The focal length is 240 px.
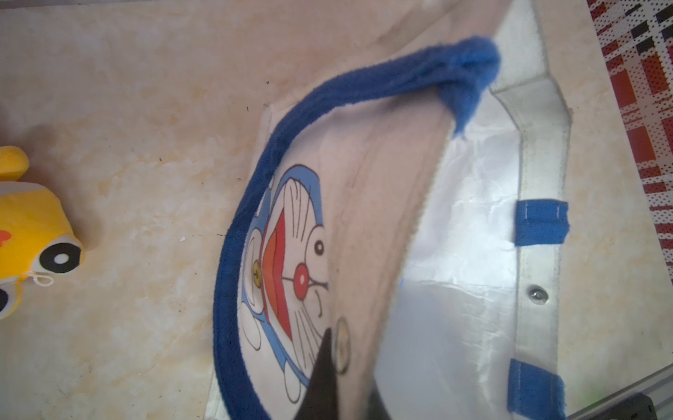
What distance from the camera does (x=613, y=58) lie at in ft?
1.602

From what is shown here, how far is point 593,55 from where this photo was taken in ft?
1.522

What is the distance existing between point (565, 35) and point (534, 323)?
546 millimetres

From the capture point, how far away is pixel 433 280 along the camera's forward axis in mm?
254

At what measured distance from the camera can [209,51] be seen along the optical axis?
342mm

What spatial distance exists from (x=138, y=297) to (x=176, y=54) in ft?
1.028

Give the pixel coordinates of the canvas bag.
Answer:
(364, 189)

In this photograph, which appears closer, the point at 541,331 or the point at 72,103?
the point at 541,331

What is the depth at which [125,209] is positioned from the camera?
30.2 cm

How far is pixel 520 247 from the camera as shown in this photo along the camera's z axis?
0.710 ft

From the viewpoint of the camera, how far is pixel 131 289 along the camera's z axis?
0.968 ft

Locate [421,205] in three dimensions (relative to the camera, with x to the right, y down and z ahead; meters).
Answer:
(0.021, 0.000, 0.061)

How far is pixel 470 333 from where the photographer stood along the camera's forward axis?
0.761 ft

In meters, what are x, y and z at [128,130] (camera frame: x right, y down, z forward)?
(-0.281, -0.096, 0.313)

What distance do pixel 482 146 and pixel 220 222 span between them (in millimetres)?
314

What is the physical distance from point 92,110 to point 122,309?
245mm

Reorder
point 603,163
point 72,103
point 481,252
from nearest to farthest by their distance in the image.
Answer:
point 481,252 → point 72,103 → point 603,163

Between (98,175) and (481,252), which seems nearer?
(481,252)
